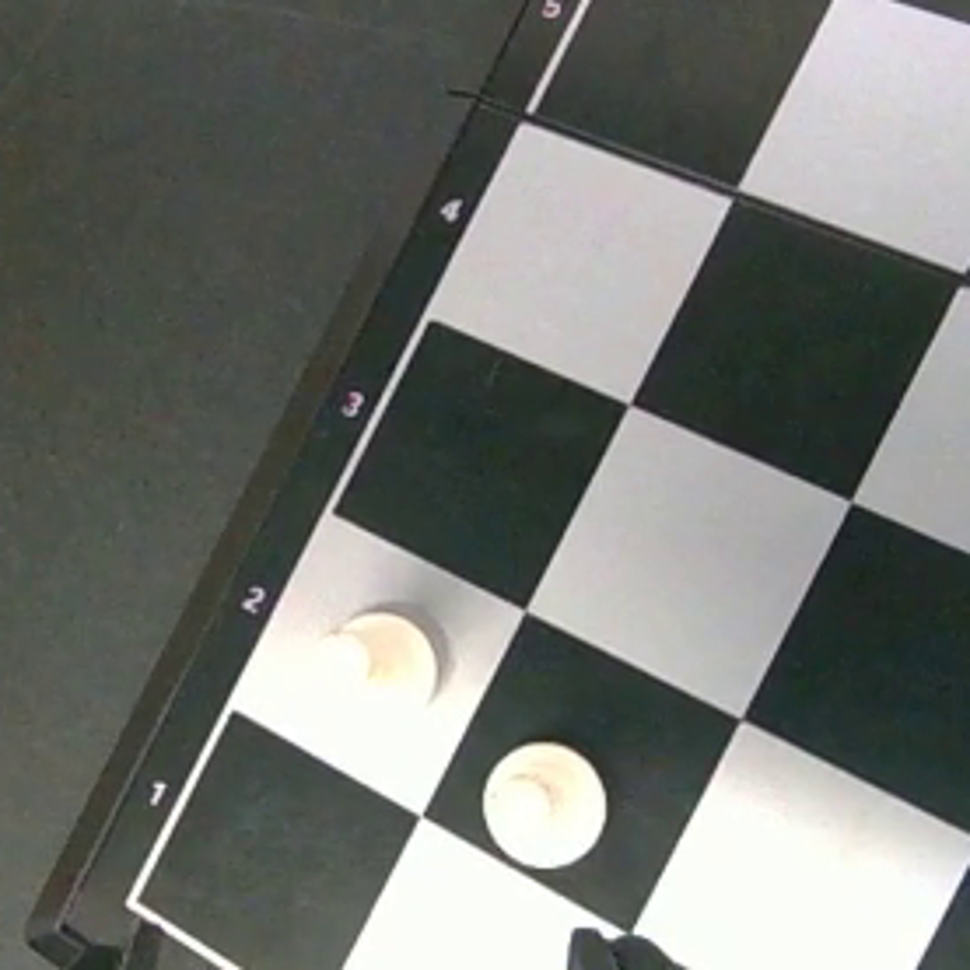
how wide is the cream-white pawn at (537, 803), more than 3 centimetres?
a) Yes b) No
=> b
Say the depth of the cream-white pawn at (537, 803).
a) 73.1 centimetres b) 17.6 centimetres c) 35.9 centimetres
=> b
